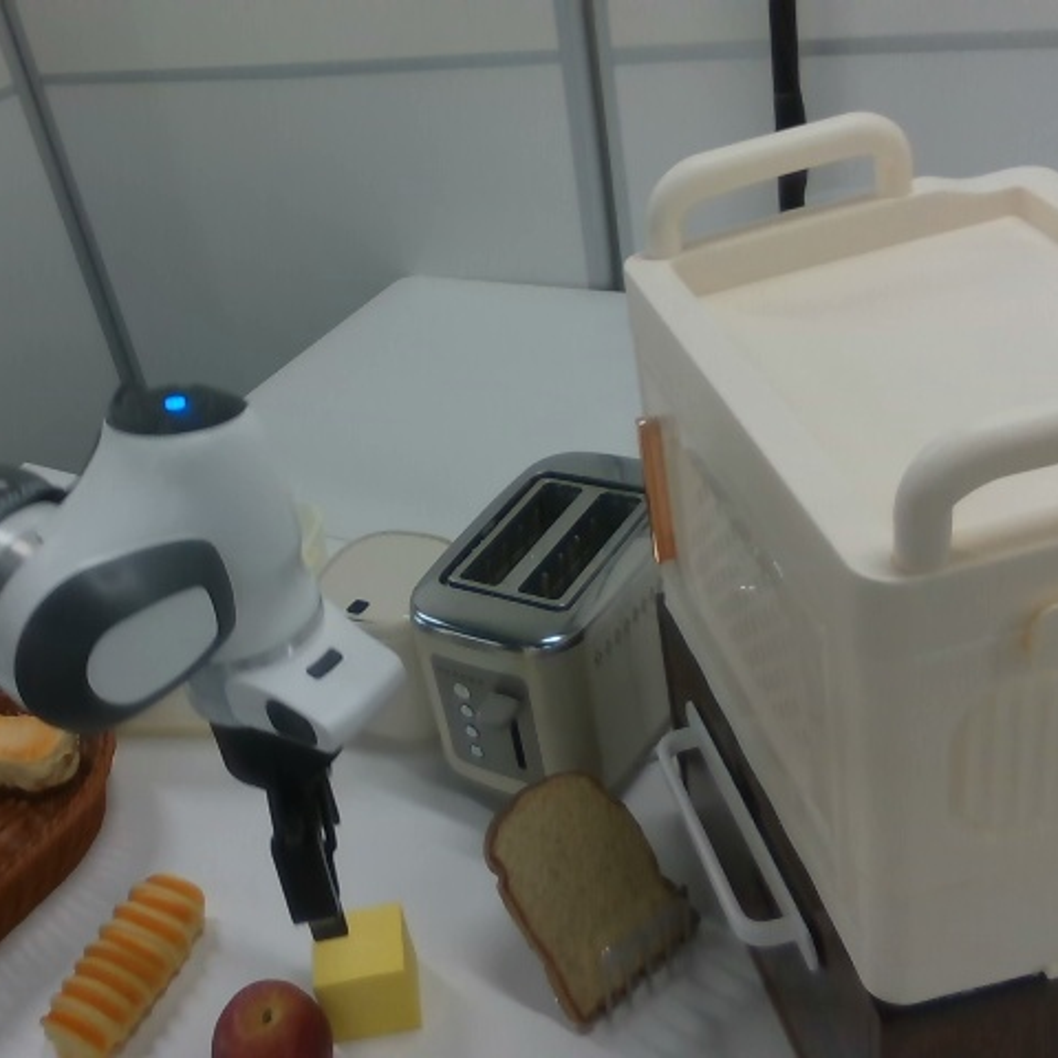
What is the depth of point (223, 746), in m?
0.75
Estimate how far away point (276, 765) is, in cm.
74.1
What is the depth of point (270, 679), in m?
0.69
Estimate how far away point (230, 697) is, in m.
0.70
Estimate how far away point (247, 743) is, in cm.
73.3
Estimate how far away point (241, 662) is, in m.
0.69
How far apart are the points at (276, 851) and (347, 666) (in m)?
0.12
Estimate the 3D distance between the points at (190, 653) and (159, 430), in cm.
10.7
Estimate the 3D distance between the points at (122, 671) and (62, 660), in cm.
2.9
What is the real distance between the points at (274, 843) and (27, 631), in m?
0.21
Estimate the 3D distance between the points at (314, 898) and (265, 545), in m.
0.23
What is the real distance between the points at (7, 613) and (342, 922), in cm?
30.9
